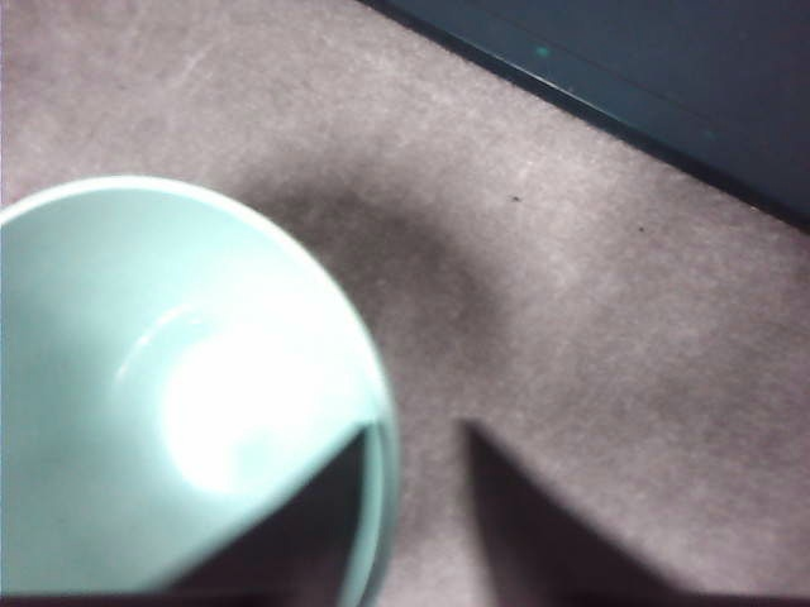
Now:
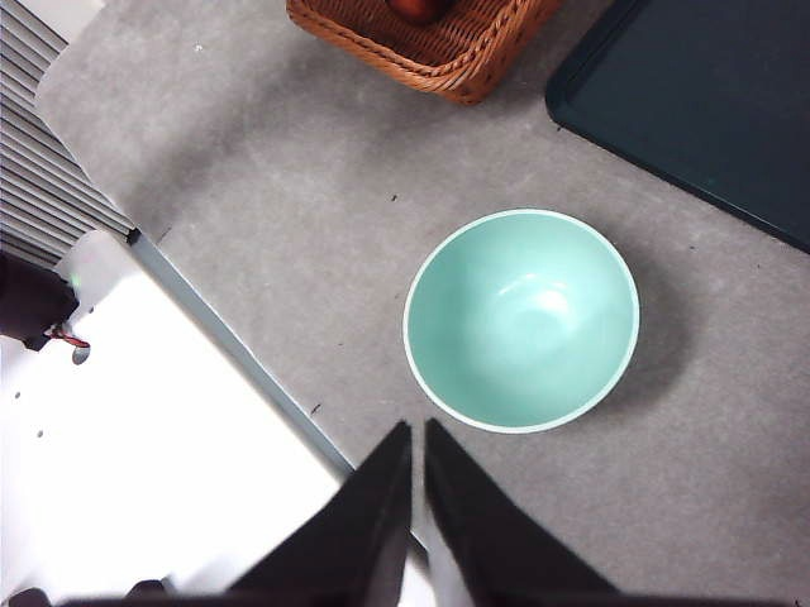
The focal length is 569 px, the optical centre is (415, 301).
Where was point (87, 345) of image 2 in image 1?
out of view
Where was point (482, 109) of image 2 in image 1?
out of view
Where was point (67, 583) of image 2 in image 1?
out of view
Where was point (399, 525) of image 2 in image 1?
on the gripper
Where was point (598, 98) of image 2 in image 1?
out of view
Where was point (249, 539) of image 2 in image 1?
out of view
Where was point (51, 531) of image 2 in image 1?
out of view
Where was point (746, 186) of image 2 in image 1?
[609, 57]
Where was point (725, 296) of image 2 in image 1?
[584, 298]
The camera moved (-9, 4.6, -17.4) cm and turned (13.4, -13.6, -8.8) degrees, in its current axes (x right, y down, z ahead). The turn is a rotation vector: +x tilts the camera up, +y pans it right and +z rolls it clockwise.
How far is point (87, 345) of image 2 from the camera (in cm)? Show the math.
In image 1: out of view, so can't triangulate
Depth by eye ≈ 47.4 cm
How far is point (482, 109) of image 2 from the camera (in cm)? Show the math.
In image 1: out of view, so can't triangulate
Depth by eye ≈ 40.9 cm
